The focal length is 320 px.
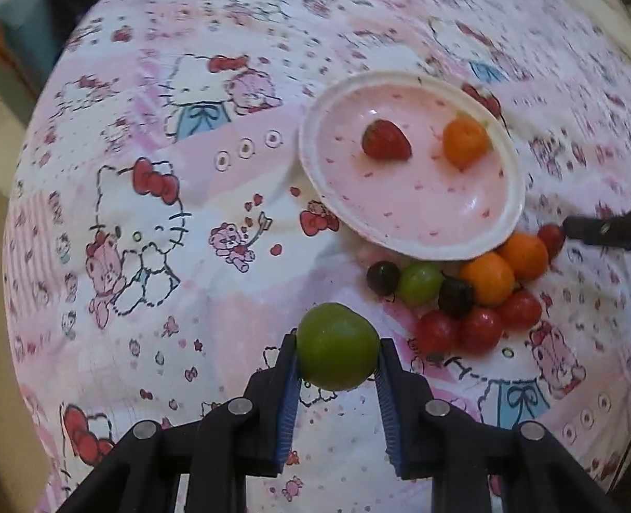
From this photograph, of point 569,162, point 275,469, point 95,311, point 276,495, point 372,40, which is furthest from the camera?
point 372,40

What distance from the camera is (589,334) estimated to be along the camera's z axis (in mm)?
191

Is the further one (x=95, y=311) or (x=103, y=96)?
(x=103, y=96)

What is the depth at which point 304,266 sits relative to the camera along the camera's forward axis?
21.1cm

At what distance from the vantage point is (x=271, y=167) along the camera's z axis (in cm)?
24.3

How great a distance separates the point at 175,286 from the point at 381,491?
18.5 centimetres

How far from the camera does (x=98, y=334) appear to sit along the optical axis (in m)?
0.18

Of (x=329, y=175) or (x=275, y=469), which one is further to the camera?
(x=329, y=175)

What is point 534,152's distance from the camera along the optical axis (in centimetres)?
26.8

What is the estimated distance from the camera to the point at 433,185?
0.26 m

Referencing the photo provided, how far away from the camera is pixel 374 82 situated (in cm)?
27.3

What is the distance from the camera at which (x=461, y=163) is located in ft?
0.84

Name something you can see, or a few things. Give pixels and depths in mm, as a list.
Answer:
- strawberry (386, 140): 241 mm
- pink Hello Kitty cloth (179, 244): 225 mm
- pink plate (439, 223): 242 mm
- orange (465, 143): 242 mm
- green grape (419, 283): 202 mm

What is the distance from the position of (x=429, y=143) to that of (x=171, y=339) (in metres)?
0.27

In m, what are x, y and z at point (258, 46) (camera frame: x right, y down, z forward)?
(-0.066, -0.231, 0.294)

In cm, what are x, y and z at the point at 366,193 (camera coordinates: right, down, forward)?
(4.0, -5.1, 25.2)

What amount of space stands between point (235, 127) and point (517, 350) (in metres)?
0.29
